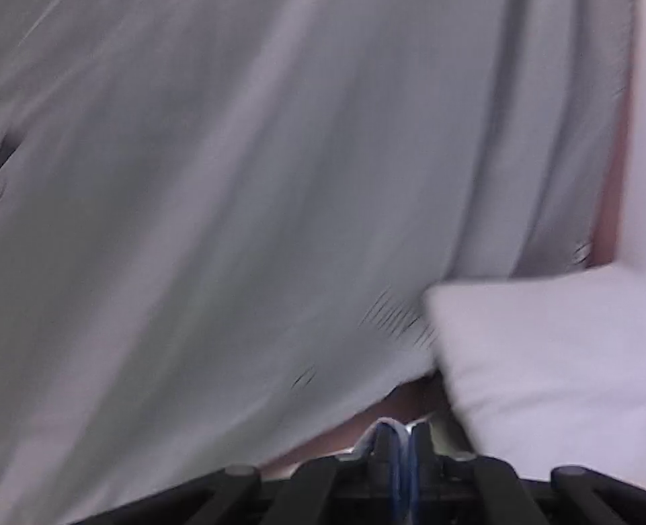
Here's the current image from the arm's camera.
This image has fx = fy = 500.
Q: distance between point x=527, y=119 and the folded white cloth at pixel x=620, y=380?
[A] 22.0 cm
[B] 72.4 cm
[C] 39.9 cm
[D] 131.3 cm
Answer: A
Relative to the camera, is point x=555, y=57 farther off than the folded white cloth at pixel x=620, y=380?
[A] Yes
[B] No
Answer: A
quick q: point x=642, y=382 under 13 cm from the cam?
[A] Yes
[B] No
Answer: B
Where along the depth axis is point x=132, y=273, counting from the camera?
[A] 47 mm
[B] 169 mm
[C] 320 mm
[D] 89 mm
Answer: C
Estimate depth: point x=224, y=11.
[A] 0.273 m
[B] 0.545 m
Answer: A
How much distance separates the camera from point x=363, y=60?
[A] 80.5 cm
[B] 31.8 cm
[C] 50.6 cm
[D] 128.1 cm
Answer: B
